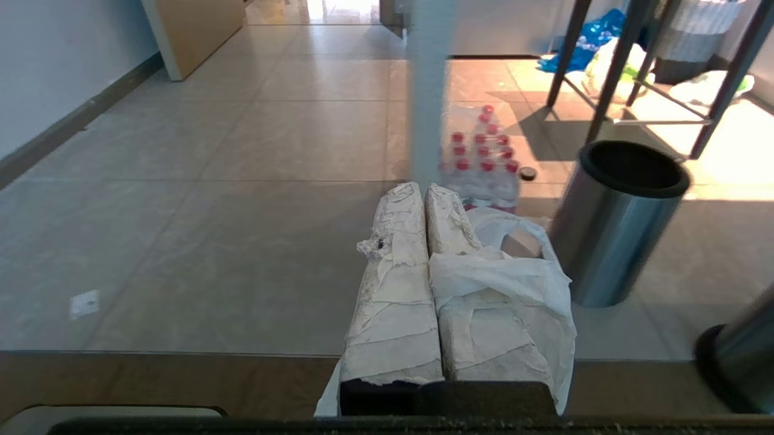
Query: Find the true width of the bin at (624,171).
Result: Roughly 0.2 metres.
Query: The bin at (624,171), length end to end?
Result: Roughly 0.3 metres.
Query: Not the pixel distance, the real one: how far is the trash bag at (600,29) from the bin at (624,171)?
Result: Roughly 1.5 metres.
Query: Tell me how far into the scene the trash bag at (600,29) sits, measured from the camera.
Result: Roughly 2.0 metres.
